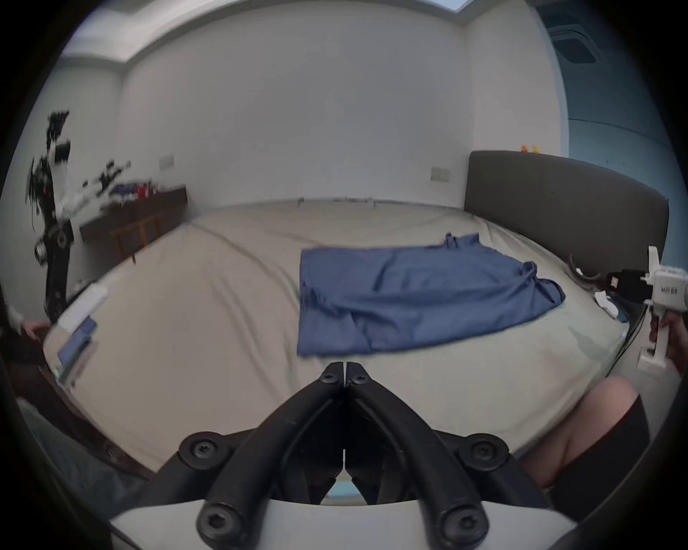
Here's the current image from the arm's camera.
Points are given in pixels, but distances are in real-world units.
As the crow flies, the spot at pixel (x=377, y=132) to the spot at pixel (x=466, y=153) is 74.3 cm.
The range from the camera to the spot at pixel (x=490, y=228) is 91.1 cm.
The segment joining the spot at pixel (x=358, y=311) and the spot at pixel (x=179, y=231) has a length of 104.1 cm.
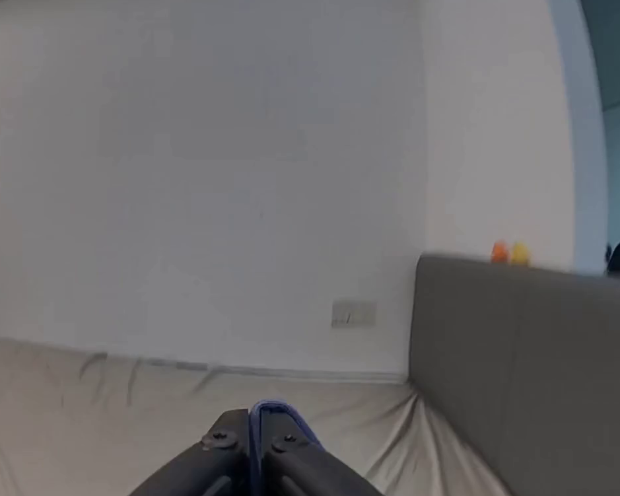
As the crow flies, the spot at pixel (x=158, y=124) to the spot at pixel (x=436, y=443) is 156.6 cm.
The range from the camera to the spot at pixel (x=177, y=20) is 142.5 cm.
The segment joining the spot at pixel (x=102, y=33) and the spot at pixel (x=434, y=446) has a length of 214.2 cm.
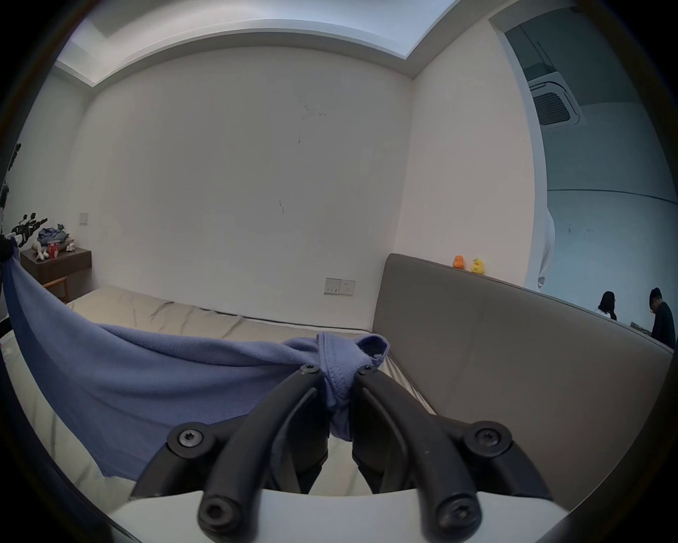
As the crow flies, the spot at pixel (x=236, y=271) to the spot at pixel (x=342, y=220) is 66.8 cm.
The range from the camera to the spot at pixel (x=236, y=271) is 103.6 cm.
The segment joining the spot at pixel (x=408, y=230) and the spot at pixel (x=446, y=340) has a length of 65.3 cm.
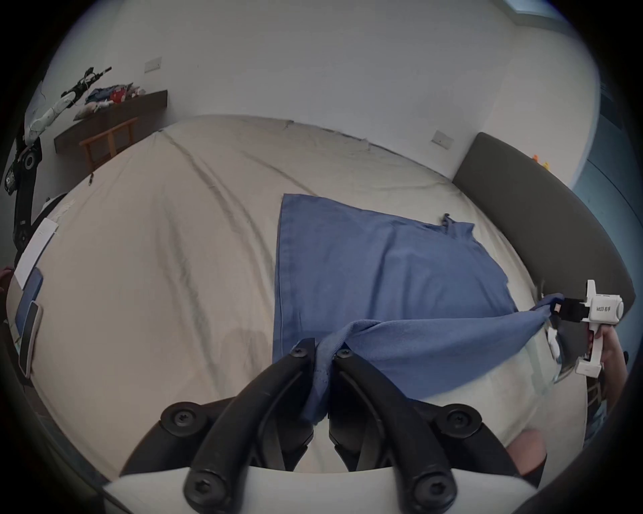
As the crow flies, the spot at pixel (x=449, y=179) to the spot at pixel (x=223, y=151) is 149.7 cm.
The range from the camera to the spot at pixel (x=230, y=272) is 24.6 cm.
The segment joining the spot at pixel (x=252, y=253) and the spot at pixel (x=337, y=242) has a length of 15.1 cm.
